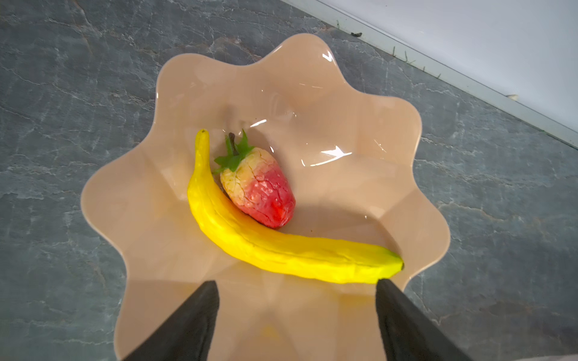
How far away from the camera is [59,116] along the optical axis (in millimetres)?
186

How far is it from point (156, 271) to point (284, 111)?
0.16m

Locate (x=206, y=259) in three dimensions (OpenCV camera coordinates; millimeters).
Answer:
(-77, 68, 182)

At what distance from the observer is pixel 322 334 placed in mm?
170

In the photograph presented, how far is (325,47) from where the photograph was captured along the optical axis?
15.6cm

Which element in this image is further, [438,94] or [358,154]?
[438,94]

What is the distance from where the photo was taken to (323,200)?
20.6 centimetres

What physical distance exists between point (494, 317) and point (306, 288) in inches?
9.40

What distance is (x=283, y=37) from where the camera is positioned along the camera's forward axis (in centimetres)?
22.1

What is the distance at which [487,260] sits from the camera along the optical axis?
9.58 inches

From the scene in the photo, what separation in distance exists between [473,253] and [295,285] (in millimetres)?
218

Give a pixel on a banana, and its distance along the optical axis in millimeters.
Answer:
(281, 249), 173 millimeters

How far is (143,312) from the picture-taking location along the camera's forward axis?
13.7 cm

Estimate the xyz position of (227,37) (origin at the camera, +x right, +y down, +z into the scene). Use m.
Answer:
(-0.068, -0.137, 0.212)

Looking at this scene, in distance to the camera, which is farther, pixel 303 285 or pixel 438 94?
pixel 438 94

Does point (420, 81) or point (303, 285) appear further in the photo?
point (420, 81)

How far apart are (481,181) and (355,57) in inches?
8.19

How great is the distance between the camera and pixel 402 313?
0.238ft
